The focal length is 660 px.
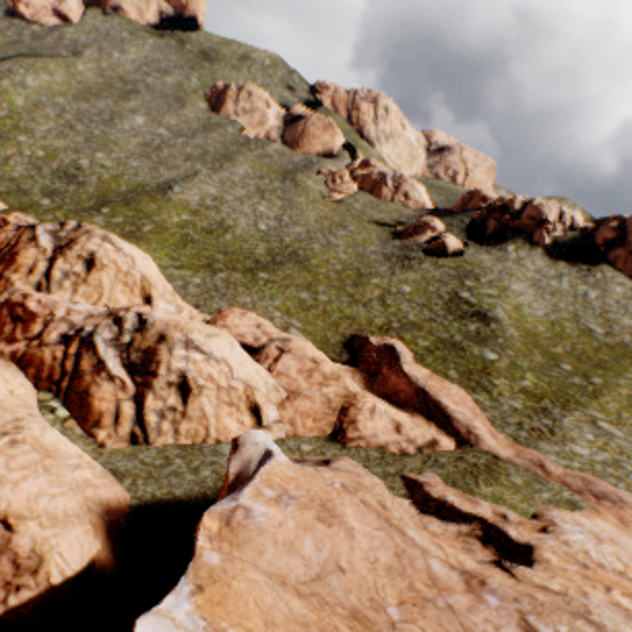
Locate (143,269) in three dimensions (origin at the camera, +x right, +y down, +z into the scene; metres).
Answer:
(-13.61, -3.41, 52.17)

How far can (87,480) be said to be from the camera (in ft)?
103

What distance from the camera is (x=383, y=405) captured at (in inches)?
1709

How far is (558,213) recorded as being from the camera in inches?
3202

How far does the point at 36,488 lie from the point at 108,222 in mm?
47042

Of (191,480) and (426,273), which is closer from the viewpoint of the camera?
(191,480)

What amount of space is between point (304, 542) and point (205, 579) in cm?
523

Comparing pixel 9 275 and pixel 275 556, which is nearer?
pixel 275 556

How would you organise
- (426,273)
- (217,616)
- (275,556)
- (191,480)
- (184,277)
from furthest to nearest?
1. (426,273)
2. (184,277)
3. (191,480)
4. (275,556)
5. (217,616)

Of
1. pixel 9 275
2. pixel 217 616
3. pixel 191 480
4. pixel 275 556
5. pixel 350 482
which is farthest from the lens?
pixel 9 275

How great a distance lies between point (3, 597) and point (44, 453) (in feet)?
26.3

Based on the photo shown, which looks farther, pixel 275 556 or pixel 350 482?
pixel 350 482

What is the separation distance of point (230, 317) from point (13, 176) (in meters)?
43.4

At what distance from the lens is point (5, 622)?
2404 cm

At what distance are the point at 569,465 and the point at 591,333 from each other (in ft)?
85.5

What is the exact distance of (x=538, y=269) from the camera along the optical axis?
7558 centimetres

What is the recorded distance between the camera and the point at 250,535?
22.7 m

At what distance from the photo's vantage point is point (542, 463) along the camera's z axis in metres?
40.9

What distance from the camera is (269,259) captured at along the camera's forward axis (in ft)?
233

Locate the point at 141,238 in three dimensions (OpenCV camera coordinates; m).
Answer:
(-18.22, -7.71, 69.36)

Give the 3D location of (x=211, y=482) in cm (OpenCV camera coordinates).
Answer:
(-574, 922, 3524)

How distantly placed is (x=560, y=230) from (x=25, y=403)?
213 ft

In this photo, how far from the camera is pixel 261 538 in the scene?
22773 mm
